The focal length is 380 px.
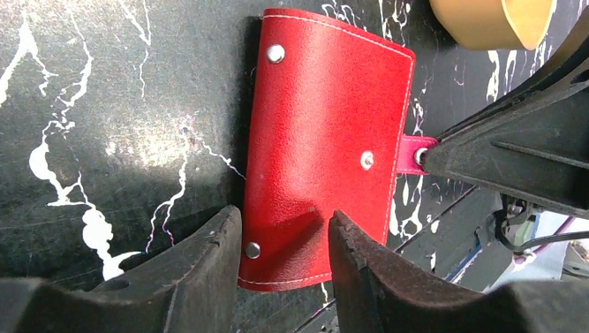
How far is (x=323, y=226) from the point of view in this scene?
158 millimetres

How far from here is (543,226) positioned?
0.459 m

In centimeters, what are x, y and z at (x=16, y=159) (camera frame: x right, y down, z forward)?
(-7.4, -0.2, 9.9)

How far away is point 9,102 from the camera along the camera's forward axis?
0.316 ft

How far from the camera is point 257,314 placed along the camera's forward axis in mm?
171

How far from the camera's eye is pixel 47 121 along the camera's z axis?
103mm

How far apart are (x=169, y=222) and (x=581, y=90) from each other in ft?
0.634

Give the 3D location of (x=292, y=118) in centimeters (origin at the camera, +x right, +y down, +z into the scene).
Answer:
(-0.1, -1.7, 13.9)

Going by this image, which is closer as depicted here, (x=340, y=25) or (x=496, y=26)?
(x=340, y=25)

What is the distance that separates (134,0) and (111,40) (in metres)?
0.014

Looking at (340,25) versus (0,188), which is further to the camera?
(340,25)

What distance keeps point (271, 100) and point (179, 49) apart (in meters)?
0.035

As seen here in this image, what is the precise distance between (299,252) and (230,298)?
0.041m

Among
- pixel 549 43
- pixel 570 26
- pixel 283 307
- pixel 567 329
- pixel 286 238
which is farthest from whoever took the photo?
pixel 570 26

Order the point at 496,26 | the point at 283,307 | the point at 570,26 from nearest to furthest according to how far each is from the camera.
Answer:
the point at 283,307
the point at 496,26
the point at 570,26

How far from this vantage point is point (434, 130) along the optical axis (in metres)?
0.256

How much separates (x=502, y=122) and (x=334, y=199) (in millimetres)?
99

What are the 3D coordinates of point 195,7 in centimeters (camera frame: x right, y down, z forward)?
(-3.3, -5.3, 12.7)

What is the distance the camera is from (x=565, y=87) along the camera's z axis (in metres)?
0.177

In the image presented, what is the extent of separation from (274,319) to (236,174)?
76 millimetres

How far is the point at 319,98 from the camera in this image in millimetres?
143

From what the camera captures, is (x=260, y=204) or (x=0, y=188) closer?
(x=0, y=188)

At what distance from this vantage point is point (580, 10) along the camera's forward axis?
18.17 inches
